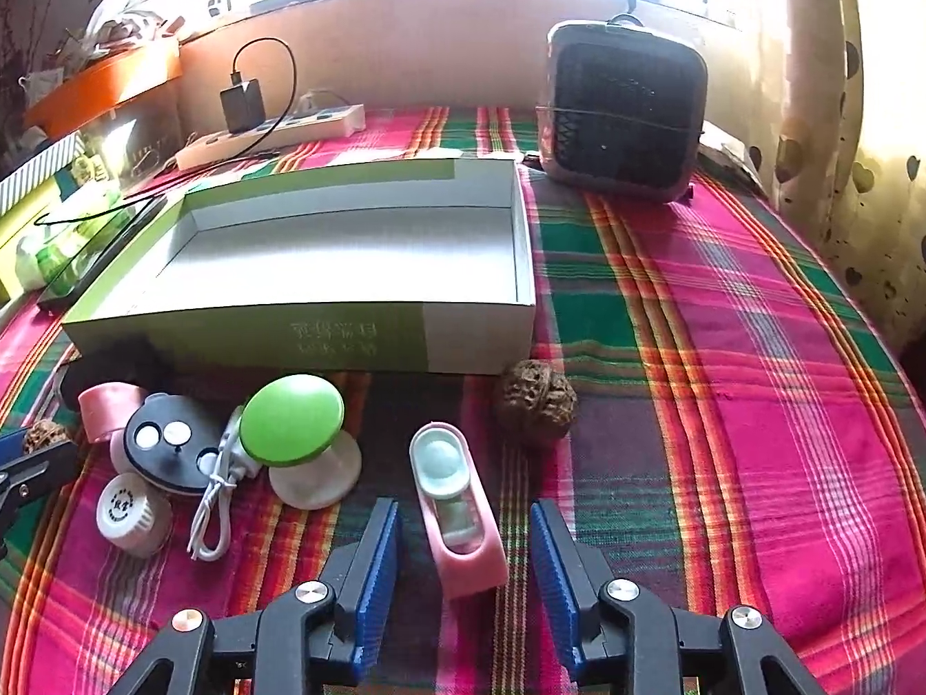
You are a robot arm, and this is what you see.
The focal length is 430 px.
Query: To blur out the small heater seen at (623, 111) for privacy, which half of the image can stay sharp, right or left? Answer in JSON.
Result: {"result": "left"}
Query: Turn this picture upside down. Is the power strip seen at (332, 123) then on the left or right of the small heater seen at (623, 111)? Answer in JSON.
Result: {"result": "right"}
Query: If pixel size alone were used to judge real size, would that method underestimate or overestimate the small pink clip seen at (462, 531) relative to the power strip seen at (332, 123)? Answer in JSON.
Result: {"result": "overestimate"}
